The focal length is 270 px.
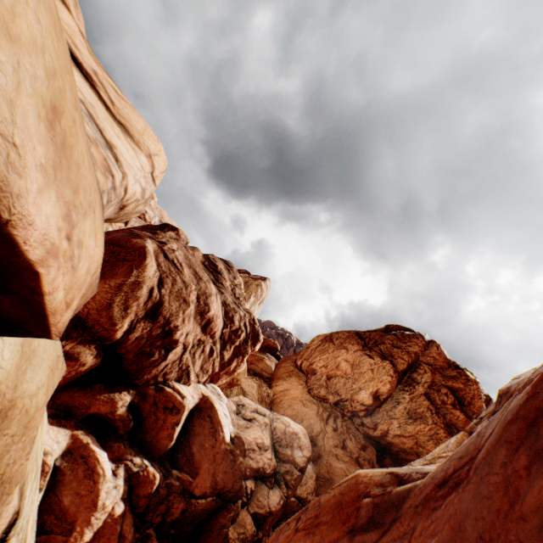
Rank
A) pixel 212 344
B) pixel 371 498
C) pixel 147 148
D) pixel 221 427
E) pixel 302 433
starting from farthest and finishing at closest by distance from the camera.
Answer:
pixel 302 433 → pixel 212 344 → pixel 221 427 → pixel 371 498 → pixel 147 148

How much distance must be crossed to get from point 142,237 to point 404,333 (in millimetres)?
32667

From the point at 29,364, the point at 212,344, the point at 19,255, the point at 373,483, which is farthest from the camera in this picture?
the point at 212,344

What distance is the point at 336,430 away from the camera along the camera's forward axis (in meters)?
33.3

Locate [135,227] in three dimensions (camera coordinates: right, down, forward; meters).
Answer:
(-11.78, -3.78, 23.48)

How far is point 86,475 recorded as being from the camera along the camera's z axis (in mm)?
11336

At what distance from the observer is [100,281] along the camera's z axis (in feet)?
45.4

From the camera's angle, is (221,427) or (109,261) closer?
(109,261)

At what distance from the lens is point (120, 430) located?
13.3 meters

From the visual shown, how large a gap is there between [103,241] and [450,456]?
697 cm

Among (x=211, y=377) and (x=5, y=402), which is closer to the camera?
(x=5, y=402)

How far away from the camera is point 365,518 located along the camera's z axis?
554cm

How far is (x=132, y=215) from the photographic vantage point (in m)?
5.03

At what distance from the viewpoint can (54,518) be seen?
10.3 m

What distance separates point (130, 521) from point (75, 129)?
16.5m

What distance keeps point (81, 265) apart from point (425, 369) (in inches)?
1405

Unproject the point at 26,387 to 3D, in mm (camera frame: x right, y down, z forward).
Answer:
(-2911, 1377, 3229)

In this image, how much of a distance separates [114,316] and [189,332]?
16.5 ft

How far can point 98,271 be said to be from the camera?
6.37 feet

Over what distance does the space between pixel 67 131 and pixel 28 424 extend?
3843mm

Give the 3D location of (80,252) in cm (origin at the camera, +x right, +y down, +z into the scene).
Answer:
(-101, -10, 143)

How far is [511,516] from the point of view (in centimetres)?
216
